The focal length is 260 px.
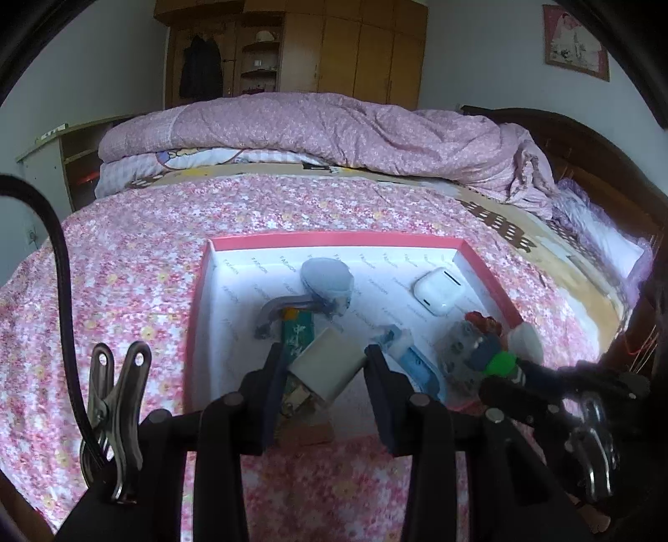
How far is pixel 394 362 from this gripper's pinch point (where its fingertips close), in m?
0.080

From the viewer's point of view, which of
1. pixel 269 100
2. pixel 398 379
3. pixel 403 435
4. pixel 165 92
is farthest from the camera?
pixel 165 92

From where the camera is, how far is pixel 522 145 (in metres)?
0.634

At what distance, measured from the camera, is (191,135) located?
1.785ft

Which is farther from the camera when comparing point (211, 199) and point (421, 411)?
point (211, 199)

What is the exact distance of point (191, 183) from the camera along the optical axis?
0.425m

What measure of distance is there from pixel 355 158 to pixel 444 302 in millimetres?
580

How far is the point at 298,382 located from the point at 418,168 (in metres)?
0.697

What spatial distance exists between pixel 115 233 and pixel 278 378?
325 mm

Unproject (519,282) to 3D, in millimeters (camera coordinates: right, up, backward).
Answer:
(258, 4, -263)

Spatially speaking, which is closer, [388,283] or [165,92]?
[388,283]

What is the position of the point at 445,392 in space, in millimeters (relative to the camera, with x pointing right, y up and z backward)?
(93, -82, -167)

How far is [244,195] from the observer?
386mm

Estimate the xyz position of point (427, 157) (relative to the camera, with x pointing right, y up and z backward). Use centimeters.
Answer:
(29.1, 35.6, -60.6)

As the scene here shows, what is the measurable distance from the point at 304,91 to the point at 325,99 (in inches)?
80.29

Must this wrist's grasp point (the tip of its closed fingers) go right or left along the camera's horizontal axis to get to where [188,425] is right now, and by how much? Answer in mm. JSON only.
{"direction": "left", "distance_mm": 45}

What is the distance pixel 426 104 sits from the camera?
219.4 centimetres

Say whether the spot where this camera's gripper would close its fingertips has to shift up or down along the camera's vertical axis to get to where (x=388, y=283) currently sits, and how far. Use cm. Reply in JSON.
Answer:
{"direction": "up", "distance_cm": 3.6}

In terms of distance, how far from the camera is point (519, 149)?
634mm

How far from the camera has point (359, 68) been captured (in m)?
2.019

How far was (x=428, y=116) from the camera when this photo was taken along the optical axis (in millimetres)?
659

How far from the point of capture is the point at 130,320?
17.4 cm

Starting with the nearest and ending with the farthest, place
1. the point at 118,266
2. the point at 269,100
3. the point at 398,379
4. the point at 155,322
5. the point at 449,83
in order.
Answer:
the point at 398,379, the point at 155,322, the point at 118,266, the point at 269,100, the point at 449,83

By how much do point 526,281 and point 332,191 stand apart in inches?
14.21

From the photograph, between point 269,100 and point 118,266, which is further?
point 269,100

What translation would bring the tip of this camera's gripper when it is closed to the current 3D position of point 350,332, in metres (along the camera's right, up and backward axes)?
(0.021, -0.003, -0.068)

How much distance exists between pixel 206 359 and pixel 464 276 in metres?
0.281
